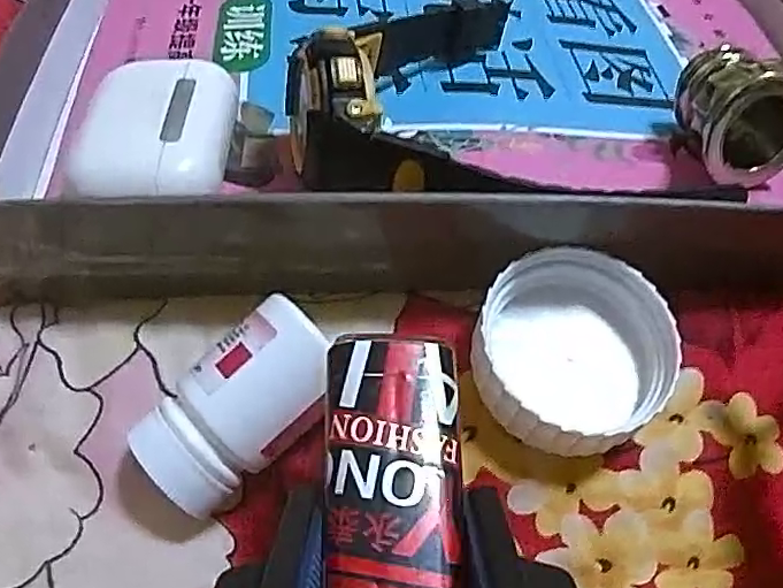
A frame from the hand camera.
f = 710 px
If the white pill bottle located at <229, 403> were nudged slightly to the right in the image, would the gap between it and the white lid in the photo shrink?

yes

If the arm swaps the places of the white pill bottle located at <229, 403> and the white lid, which way does the white lid travel in the image, right or left?

left

To drag the white earbud case located at <154, 132> away from the centre of the photo, which way should it be pulled, right or left?

left

